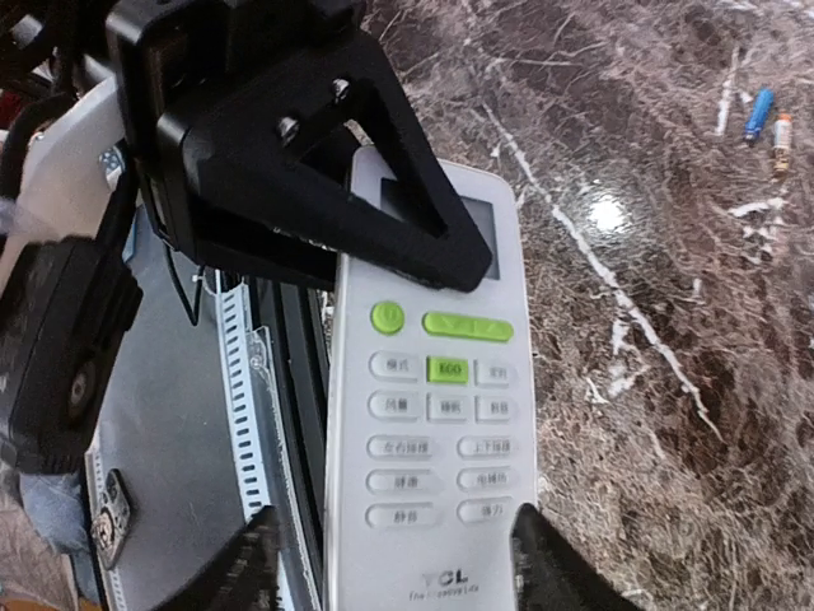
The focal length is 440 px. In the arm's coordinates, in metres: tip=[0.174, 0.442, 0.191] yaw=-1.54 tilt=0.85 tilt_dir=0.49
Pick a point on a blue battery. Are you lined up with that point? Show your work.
Blue battery: at (753, 127)
Spot straight below the gripper: (396, 527)
Offset right in the image ≈ 0.178 m
Offset up in the image ≈ 0.184 m
Image right, in the arm's axes = (cos(yaw), sin(yaw)) = (cos(-1.54), sin(-1.54)) = (0.031, -1.000)
Image up, in the arm's axes = (-sin(yaw), cos(yaw)) = (1.000, 0.031)
Move = offset right * image right + offset up * image up = 0.178 * (0.031, -1.000) + 0.184 * (1.000, 0.031) = (0.190, -0.172) m
New position = tip + move = (0.174, 0.442) + (0.190, -0.172) = (0.364, 0.270) m
Length of the move = sqrt(0.190^2 + (-0.172)^2) = 0.256 m
Lined up (within 0.02 m)? 0.256 >= 0.02, so no
